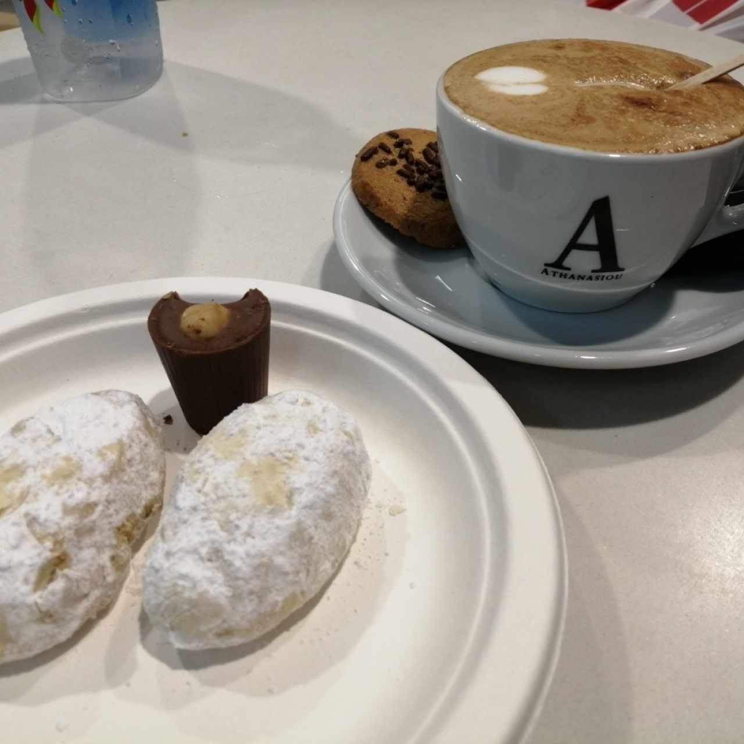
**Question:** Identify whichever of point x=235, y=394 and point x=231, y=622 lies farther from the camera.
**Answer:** point x=235, y=394

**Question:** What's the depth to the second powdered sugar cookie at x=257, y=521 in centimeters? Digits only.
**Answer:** 23.4

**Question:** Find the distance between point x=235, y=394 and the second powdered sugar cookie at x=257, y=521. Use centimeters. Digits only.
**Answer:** 5.0

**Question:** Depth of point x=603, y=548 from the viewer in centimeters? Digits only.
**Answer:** 25.9

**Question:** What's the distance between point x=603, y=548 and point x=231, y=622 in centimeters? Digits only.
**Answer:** 9.7

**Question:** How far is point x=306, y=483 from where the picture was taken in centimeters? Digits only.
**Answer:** 24.1

